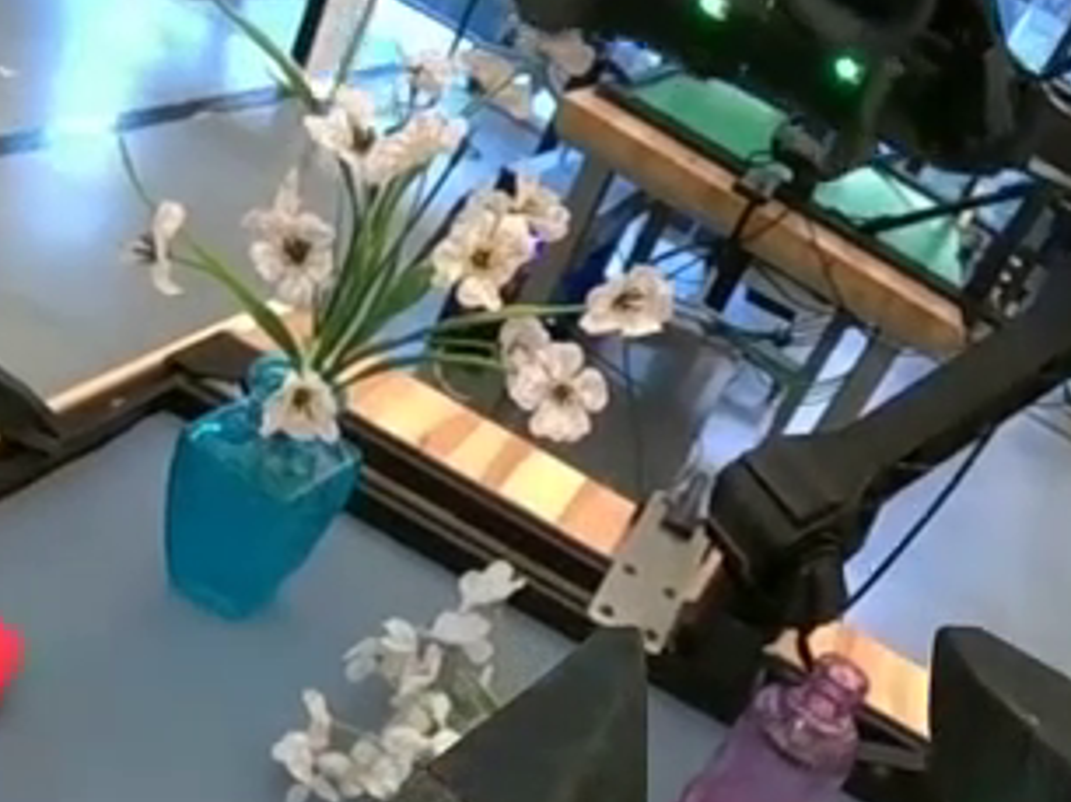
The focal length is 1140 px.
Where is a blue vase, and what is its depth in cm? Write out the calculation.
Position in the image: (260, 488)
Edge pixels: (182, 433), (313, 544)
Span in pixels = sqrt((313 - 182)^2 + (544 - 433)^2) = 172 px
Physical span ≈ 8.1 cm
Distance = focal length * physical span / span in pixels = 1140 * 8.1 / 172 = 53.7 cm
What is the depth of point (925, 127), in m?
0.494
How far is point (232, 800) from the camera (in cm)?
48.2
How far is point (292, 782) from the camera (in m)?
0.505
